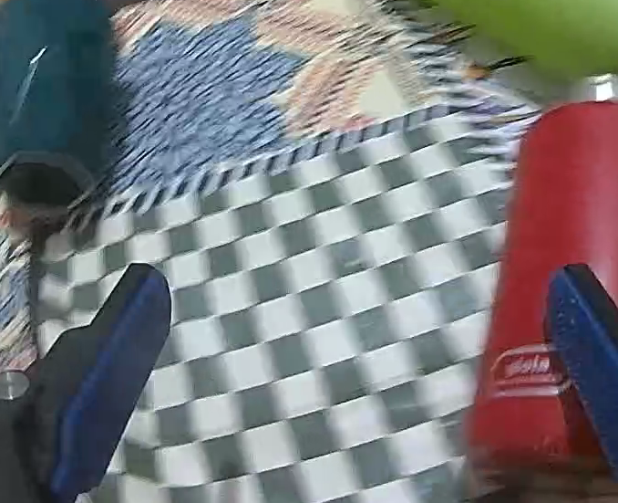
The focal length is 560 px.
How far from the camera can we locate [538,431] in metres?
0.11

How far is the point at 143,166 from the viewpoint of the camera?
24.7cm

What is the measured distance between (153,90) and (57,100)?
0.07 meters

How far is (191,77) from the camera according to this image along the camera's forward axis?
273 millimetres

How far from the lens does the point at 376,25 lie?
0.27 meters

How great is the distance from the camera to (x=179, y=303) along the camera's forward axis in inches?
8.15

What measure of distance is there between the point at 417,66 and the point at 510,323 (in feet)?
0.53

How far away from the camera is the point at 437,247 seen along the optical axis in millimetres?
200

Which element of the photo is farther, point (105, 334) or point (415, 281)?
point (415, 281)

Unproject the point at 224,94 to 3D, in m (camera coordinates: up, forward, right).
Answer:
(0.075, 0.263, -0.042)

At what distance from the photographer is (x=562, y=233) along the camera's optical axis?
0.435ft

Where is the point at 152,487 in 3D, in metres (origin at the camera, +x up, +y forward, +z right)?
(-0.077, 0.163, -0.050)

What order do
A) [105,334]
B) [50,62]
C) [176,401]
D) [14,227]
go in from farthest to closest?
[14,227] > [50,62] > [176,401] > [105,334]

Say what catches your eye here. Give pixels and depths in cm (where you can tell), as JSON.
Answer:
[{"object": "patterned table cloth", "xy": [324, 310], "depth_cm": 19.7}, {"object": "red flask", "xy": [602, 256]}, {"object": "teal cup", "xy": [46, 91], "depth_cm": 20.3}]

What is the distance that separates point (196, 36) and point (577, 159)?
226 millimetres

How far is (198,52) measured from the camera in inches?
11.17

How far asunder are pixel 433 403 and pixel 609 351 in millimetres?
94

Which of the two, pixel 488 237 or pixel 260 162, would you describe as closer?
pixel 488 237
